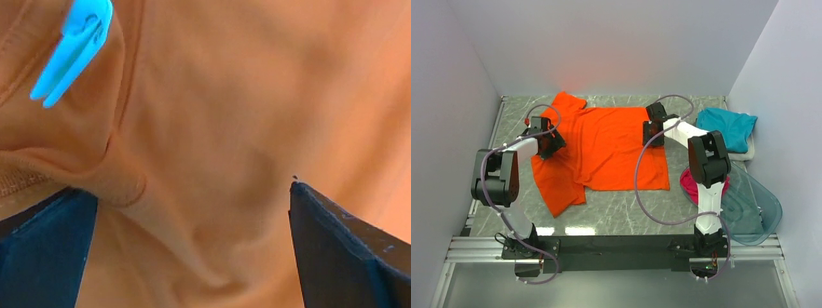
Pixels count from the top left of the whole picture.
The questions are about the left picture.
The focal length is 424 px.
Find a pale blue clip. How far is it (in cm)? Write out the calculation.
Position in the image: (75, 41)
Endpoints: (60, 40), (95, 56)
Span in pixels = sqrt((95 - 60)**2 + (56 - 40)**2) = 38 px
Physical span ~ 1.0 cm
Distance from the camera = focal length * physical span / span in pixels = 424 * 1.0 / 38 = 11.2 cm
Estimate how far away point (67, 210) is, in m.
0.12
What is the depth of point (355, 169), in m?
0.18
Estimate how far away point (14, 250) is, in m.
0.09
